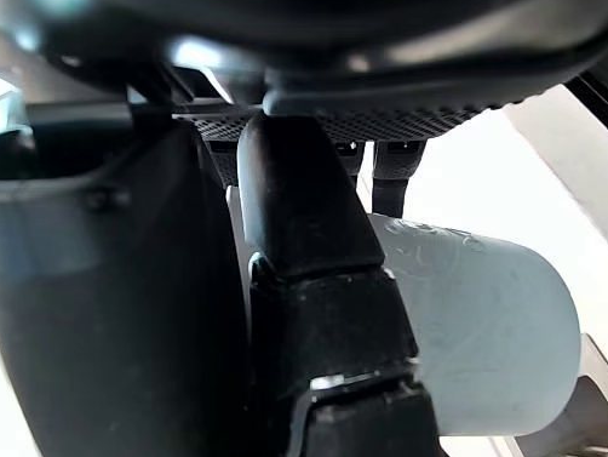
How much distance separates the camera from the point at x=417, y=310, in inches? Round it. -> Approximately 3 in
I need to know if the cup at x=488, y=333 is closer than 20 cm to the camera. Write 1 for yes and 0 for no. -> 1
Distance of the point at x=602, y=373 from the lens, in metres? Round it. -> Approximately 0.24 m
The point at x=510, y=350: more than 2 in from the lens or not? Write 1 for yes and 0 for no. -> 1
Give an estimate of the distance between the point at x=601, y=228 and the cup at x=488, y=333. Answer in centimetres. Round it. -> Approximately 15 cm
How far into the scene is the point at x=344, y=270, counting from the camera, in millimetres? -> Approximately 59 mm
